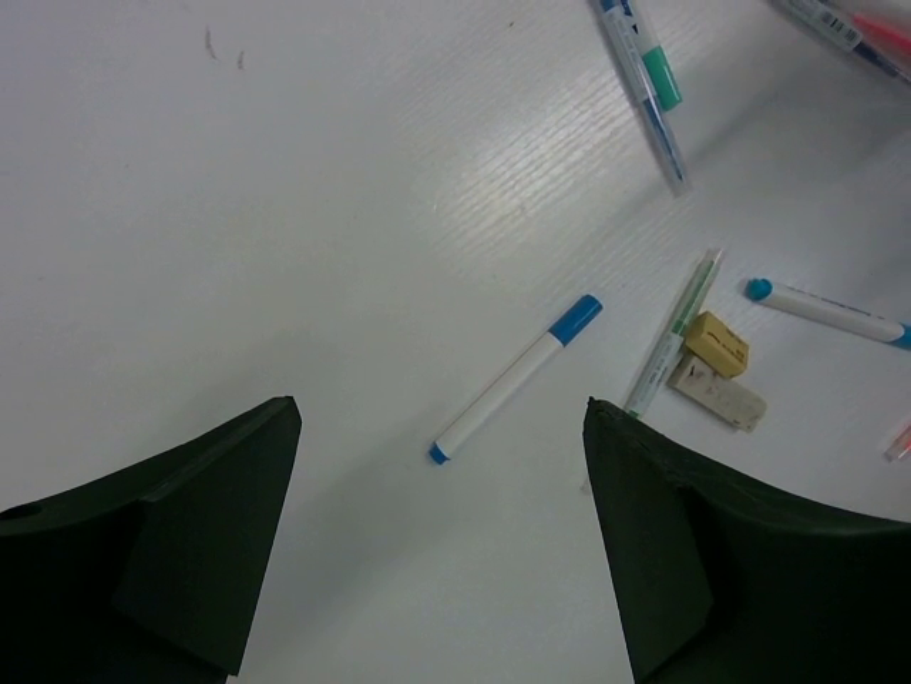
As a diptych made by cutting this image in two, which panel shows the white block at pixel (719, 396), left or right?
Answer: right
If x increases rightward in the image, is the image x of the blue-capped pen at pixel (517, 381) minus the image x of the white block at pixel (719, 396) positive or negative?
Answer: negative
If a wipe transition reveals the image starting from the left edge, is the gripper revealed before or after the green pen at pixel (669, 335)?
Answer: before
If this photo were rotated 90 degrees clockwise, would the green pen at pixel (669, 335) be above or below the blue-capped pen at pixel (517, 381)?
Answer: below
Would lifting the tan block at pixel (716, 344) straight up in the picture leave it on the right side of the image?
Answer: yes
